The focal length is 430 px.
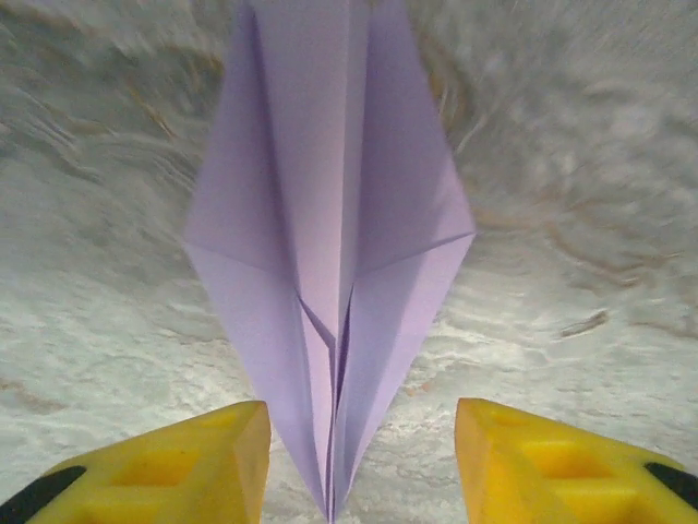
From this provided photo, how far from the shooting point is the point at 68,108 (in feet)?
0.522

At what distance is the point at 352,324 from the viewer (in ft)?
0.575

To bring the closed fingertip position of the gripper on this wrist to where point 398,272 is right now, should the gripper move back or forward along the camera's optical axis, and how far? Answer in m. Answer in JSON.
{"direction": "forward", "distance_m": 0.081}

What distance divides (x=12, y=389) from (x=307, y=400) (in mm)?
114

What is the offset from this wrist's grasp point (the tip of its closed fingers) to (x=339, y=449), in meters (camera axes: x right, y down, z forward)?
(-0.007, 0.039, 0.077)

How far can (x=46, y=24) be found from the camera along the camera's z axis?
15.6cm

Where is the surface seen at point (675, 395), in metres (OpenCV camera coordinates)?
(0.152, 0.063, 0.200)

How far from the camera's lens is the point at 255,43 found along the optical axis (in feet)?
0.537

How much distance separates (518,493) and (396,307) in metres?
0.117

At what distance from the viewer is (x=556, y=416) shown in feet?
0.633

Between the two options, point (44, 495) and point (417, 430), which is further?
point (417, 430)

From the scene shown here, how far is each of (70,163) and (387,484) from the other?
183 mm

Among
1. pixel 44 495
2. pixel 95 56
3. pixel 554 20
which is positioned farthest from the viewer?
pixel 554 20

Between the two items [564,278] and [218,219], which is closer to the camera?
[218,219]

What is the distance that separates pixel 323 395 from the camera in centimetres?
16.2

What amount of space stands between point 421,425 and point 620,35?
0.621 feet

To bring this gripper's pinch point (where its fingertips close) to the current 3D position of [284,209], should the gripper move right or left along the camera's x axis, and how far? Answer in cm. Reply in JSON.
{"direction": "left", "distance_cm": 2.7}

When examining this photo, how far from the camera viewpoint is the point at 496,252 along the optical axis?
0.184 m

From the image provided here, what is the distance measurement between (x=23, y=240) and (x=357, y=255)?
0.417 feet

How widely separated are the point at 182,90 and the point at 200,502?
152 millimetres

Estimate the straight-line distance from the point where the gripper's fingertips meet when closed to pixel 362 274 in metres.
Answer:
0.086

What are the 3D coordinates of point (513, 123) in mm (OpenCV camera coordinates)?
(67, -59, 180)

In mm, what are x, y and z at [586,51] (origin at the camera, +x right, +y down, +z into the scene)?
(99, -90, 182)

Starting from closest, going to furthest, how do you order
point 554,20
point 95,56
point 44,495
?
point 44,495, point 95,56, point 554,20

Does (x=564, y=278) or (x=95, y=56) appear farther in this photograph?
(x=564, y=278)

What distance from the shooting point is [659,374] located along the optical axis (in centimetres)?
19.8

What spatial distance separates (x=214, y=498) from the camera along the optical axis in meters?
0.063
